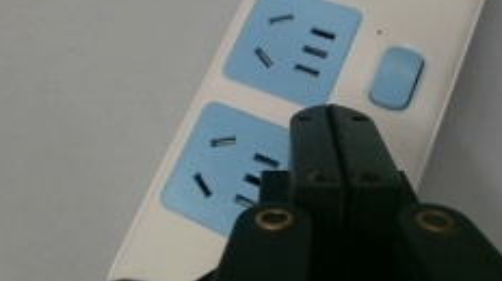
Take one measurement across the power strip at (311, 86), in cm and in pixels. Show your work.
True span ≈ 6.9 cm
Edges: (222, 42), (429, 145)
Span in pixels = √((429 - 222)² + (145 - 42)²) = 231 px
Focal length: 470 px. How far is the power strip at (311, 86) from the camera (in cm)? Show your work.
Depth = focal length × true span / span in pixels = 470 × 6.9 / 231 = 14.0 cm
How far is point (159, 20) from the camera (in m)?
0.192
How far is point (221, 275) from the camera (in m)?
0.058
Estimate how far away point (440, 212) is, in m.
0.071
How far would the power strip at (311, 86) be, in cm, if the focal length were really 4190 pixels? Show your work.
Depth = focal length × true span / span in pixels = 4190 × 6.9 / 231 = 125.2 cm
